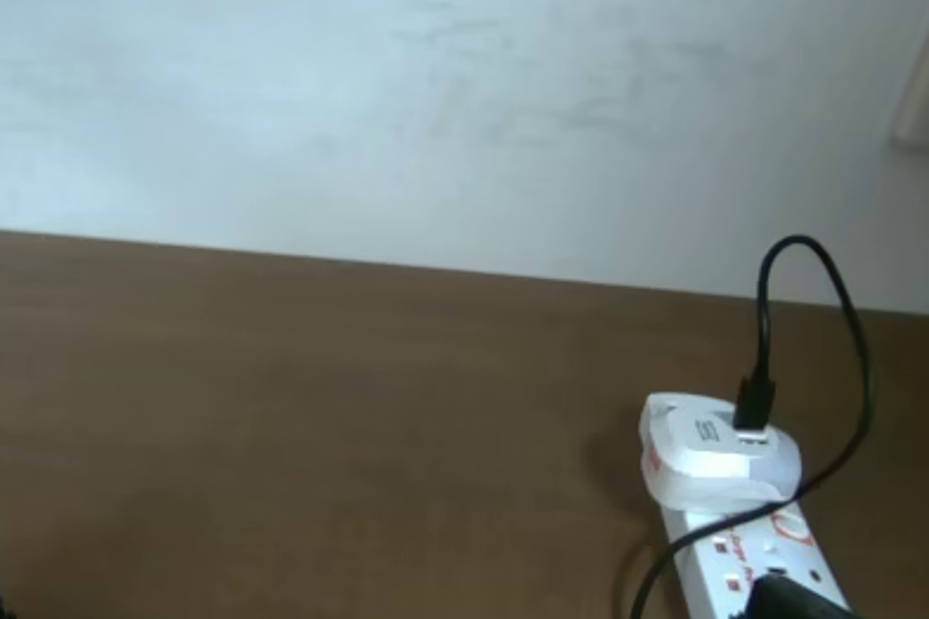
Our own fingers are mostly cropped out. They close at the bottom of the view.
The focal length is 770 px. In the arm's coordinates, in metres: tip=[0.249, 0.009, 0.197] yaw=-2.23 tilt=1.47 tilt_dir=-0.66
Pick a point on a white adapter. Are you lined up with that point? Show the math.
White adapter: pixel (719, 471)
Where the gripper would land if lowered vertically: below the picture
Error right in the picture ≈ 0.166 m
Error up in the picture ≈ 0.213 m
Picture right, in the arm's axes = (cos(yaw), sin(yaw)) = (cos(-2.23), sin(-2.23)) = (-0.612, -0.790)
Picture up, in the arm's axes = (-sin(yaw), cos(yaw)) = (0.790, -0.612)
Move = error right × picture right + error up × picture up = 0.166 × (-0.612, -0.790) + 0.213 × (0.790, -0.612) = (0.067, -0.261) m
Goal = tip + move = (0.249, 0.009) + (0.067, -0.261) = (0.316, -0.252) m
Distance to move = √(0.067² + (-0.261)²) = 0.269 m
Lined up (within 0.02 m)? 0.269 ≥ 0.02, so no
